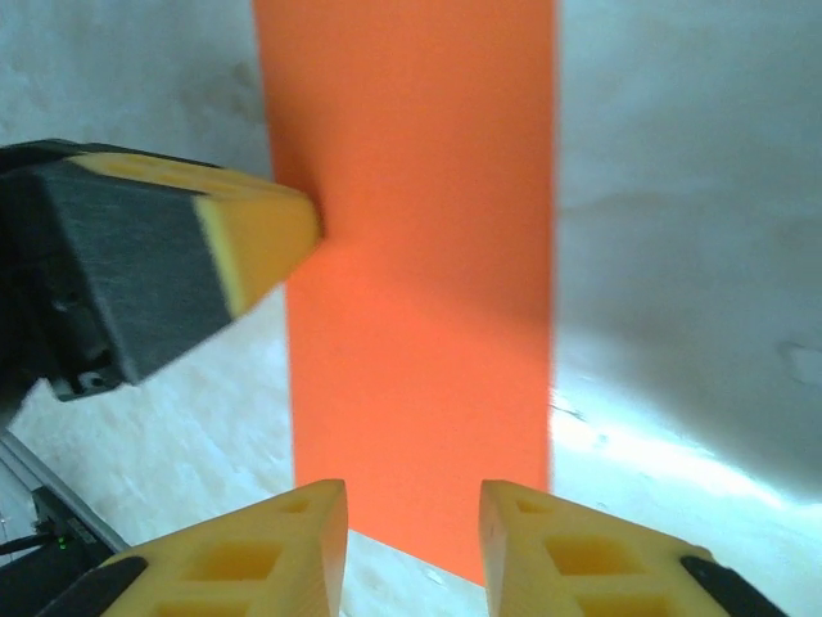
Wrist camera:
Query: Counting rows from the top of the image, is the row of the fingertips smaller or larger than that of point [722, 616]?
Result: Smaller.
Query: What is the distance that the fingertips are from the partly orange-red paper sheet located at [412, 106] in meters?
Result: 0.096 m.
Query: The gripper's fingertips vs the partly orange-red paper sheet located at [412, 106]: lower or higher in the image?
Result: Lower.
